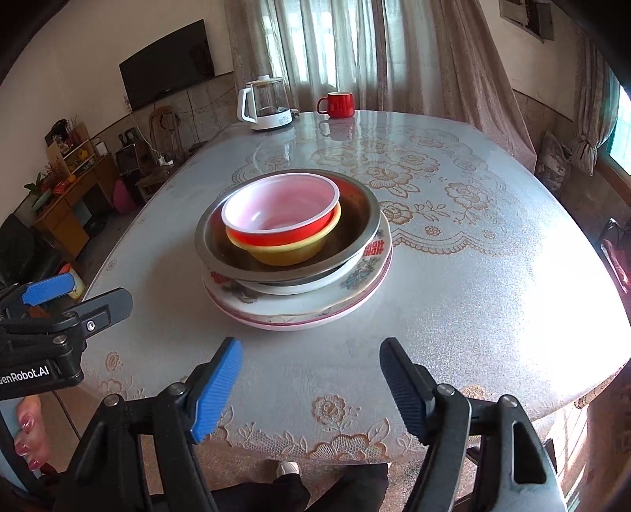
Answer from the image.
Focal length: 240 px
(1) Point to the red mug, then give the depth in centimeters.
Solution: (x=337, y=104), 62.8 centimetres
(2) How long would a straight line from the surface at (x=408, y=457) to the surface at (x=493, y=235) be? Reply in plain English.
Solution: The straight-line distance between the surface at (x=408, y=457) and the surface at (x=493, y=235) is 30.7 centimetres.
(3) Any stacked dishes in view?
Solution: Yes
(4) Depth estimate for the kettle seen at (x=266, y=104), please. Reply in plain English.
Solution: From where the picture was taken, the kettle seen at (x=266, y=104) is about 58.1 centimetres away.
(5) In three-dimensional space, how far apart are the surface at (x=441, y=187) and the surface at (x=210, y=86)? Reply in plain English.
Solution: The surface at (x=441, y=187) and the surface at (x=210, y=86) are 213.7 centimetres apart.
